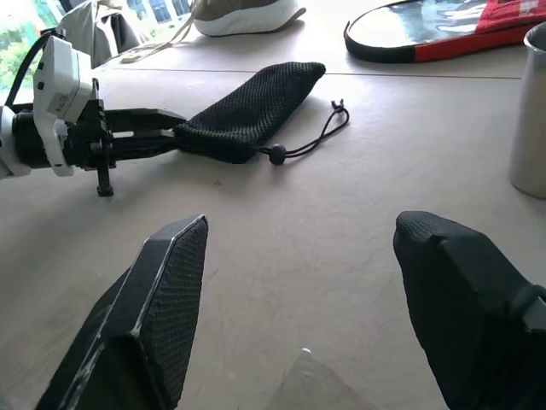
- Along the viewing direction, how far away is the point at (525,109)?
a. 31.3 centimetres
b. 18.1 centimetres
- b
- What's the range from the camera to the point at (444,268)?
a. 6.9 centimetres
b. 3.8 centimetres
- a
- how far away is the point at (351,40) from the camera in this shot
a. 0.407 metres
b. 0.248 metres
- a
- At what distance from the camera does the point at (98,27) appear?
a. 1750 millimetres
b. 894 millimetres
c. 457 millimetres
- b
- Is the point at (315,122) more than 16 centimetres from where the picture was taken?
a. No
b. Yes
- b
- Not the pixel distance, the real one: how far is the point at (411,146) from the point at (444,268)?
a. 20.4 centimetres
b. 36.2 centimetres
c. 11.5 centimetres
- a
